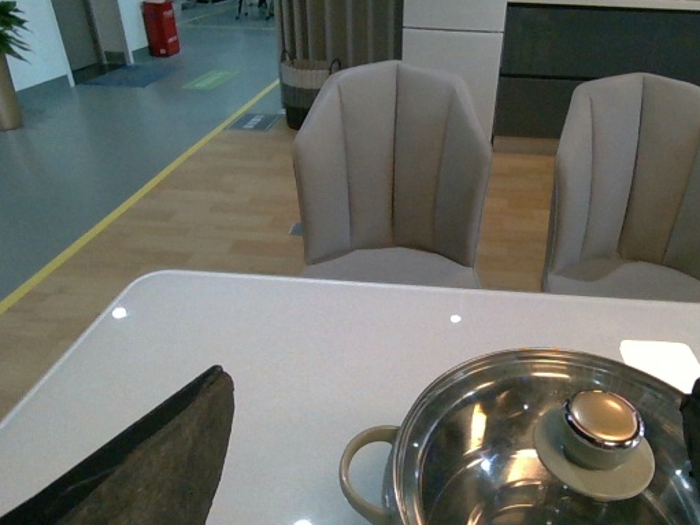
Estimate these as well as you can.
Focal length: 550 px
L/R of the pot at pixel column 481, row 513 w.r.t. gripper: right
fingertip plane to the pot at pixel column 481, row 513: 19.7 cm
